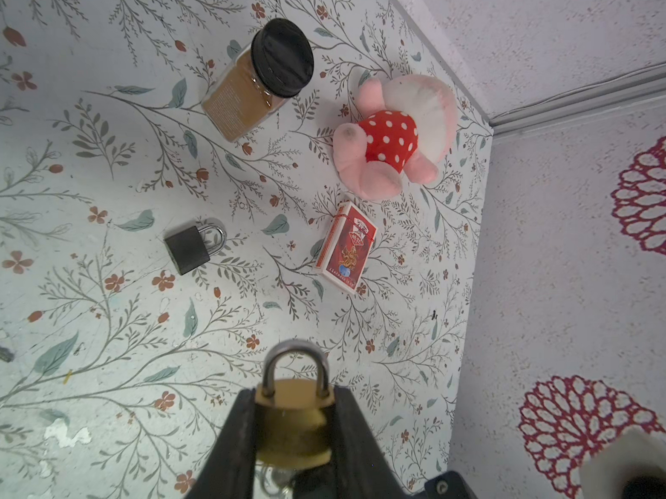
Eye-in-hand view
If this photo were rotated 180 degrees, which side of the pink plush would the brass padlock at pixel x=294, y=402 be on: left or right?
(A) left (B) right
B
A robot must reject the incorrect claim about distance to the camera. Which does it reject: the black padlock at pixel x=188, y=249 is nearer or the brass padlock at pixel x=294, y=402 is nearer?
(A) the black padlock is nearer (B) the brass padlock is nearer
A
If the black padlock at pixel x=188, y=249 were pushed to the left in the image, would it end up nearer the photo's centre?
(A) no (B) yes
A
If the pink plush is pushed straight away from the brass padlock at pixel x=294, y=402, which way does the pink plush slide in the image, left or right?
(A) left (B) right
B
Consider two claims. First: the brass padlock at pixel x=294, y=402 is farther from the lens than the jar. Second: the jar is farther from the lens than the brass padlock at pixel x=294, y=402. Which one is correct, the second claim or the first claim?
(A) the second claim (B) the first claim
A
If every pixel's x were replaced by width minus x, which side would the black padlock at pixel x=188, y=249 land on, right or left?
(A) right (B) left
A
